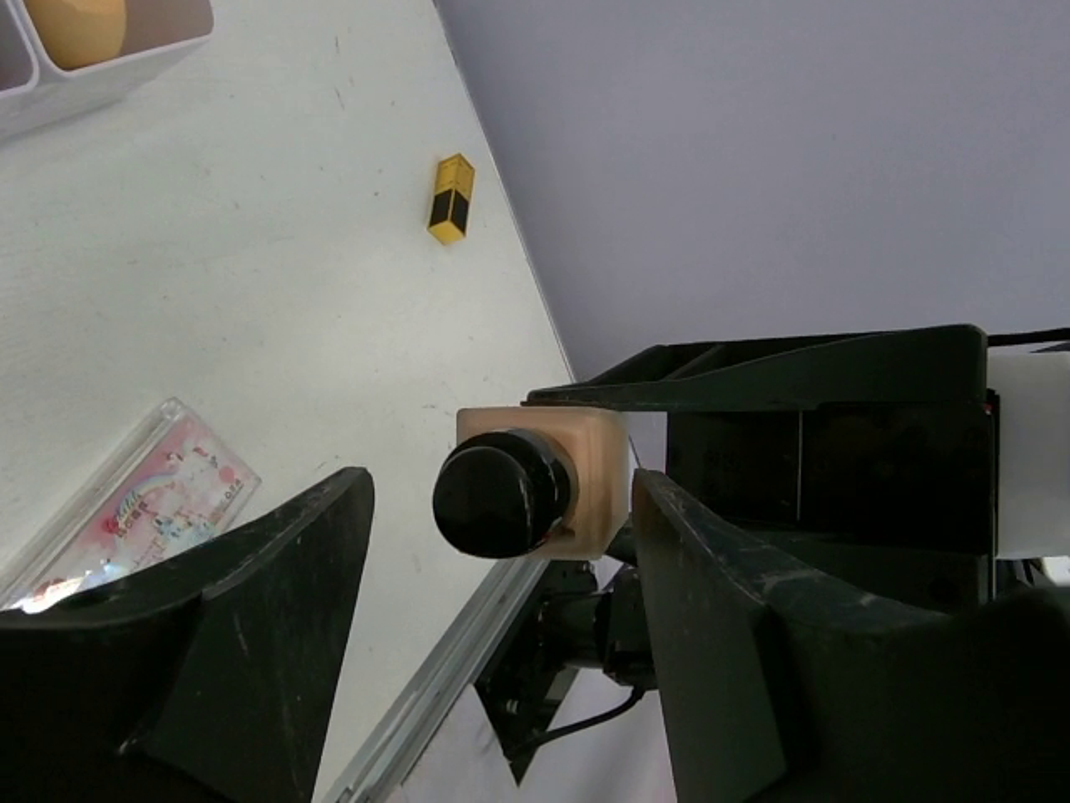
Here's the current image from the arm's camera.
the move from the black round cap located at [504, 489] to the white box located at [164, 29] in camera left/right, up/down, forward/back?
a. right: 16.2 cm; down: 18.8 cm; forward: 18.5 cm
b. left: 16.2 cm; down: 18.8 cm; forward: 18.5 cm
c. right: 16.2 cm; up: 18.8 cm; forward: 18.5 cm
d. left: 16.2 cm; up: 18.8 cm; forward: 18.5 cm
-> d
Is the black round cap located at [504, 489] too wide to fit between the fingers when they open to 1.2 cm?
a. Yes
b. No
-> a
